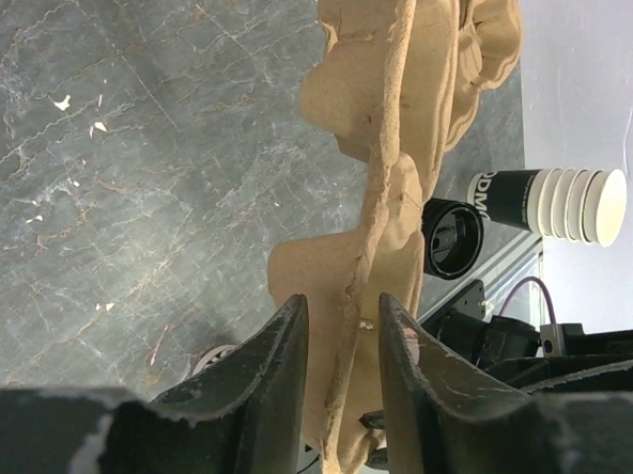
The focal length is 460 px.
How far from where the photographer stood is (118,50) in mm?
324

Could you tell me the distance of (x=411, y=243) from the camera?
0.199 meters

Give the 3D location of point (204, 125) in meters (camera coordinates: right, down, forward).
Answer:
(-0.087, -0.088, 0.372)

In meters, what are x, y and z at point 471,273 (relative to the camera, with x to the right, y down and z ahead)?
(0.230, 0.055, 0.672)

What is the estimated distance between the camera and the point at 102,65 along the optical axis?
0.319 m

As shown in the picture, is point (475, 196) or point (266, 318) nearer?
point (266, 318)

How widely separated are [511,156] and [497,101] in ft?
0.314

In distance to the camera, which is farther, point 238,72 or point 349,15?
point 238,72

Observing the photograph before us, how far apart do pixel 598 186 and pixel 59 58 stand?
0.517 m

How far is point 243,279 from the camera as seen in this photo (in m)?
0.420

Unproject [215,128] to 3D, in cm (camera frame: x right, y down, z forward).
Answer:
(-8.1, -8.7, 37.9)

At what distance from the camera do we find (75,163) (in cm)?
32.0

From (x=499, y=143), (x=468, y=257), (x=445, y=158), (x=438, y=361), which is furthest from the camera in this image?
(x=499, y=143)

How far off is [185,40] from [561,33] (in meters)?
0.553

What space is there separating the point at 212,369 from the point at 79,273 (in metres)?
0.286

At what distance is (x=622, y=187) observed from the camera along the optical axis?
51.4 cm

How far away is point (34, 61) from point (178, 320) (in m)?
0.208

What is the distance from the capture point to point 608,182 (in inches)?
19.36

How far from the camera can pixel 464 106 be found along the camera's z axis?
18.65 inches

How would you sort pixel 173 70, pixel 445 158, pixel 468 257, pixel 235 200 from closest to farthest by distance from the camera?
pixel 173 70, pixel 235 200, pixel 468 257, pixel 445 158

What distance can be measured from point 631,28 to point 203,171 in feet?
1.916

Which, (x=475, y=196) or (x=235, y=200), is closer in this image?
(x=235, y=200)

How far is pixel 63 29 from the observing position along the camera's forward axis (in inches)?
11.91
